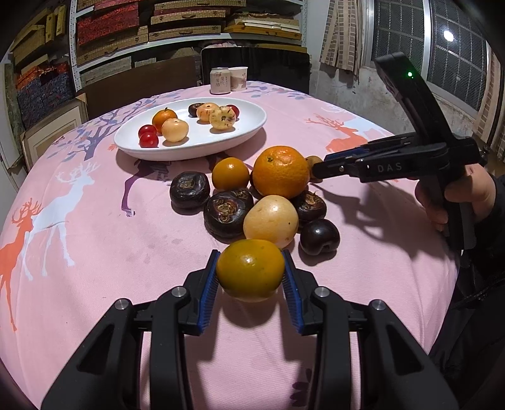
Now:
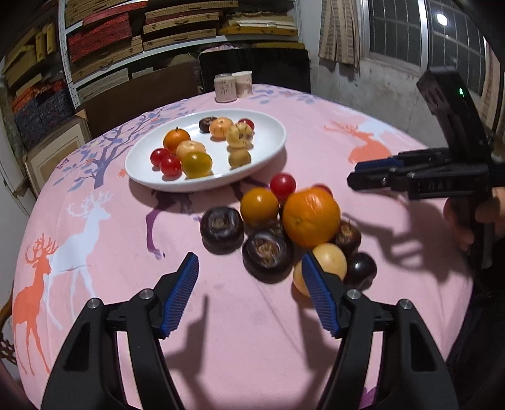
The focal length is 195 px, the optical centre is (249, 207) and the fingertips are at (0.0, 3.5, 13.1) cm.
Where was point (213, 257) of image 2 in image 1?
[177, 216]
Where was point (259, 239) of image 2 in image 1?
[220, 198]
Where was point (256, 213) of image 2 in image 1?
[226, 179]
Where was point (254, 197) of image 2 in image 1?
[225, 165]
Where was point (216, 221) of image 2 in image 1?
[185, 183]
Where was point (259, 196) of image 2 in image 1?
[231, 165]
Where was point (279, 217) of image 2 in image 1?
[250, 185]
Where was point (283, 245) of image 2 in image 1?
[242, 205]
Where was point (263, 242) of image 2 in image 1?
[223, 201]
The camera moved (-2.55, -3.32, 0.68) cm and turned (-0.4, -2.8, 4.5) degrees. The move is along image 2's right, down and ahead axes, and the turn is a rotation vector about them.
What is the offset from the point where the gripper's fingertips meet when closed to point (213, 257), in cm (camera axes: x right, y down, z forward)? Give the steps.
Same point in image 1: (177, 216)
Lens distortion: small
With the camera's turn undone = (177, 216) rotated by (0.4, 2.8, -4.5) degrees = (189, 220)
Shift in y = 220 - 257 = -37 px
Pixels from centre = 220 - 207 = 13 px
Depth = (focal length * move down - pixels from centre * move ahead) / shift = (195 * (-3.32) - 13 * 0.68) / (-37) = (-647.4 - 8.84) / (-37) = -656.24 / (-37) = 17.7 cm
Right of the camera: about -3.4 cm
Down from the camera: about 4.7 cm
From the fingertips = (right, down, depth) - fingertips = (-3.4, 4.7, 17.7) - (0.0, 3.5, 13.1) = (-3.4, 1.2, 4.6) cm
Between the fingers? no
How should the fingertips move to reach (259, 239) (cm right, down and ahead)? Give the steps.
Same point in image 1: (220, 198)
Lens distortion: small
With the camera's turn undone = (220, 198) rotated by (0.4, 2.8, -4.5) degrees = (229, 199)
Shift in y = 199 - 239 = -40 px
Pixels from centre = 199 - 207 = -8 px
Depth = (focal length * move down - pixels from centre * move ahead) / shift = (195 * (-3.32) - (-8) * 0.68) / (-40) = (-647.4 - (-5.44)) / (-40) = -641.96 / (-40) = 16.0 cm
Right of the camera = (x - centre x) * depth / focal length = (259 - 249) * 16.0 / 195 = 0.8 cm
Down from the camera = (y - centre y) * depth / focal length = (239 - 207) * 16.0 / 195 = 2.6 cm
From the fingertips = (right, down, depth) - fingertips = (0.8, 2.6, 16.0) - (0.0, 3.5, 13.1) = (0.8, -0.9, 2.9) cm
Between the fingers? no
